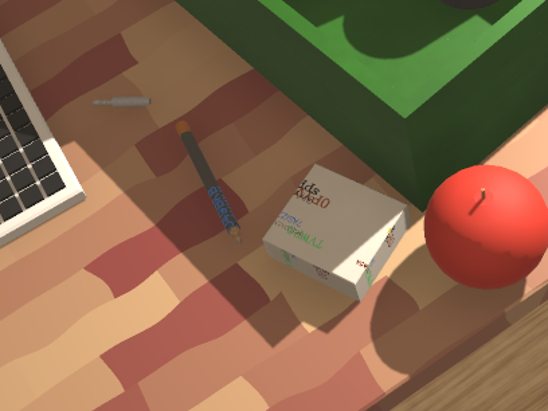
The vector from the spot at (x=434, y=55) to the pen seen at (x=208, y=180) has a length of 203 mm.
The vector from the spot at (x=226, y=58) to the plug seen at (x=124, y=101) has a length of 91 mm.
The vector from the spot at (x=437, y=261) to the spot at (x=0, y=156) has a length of 369 mm.
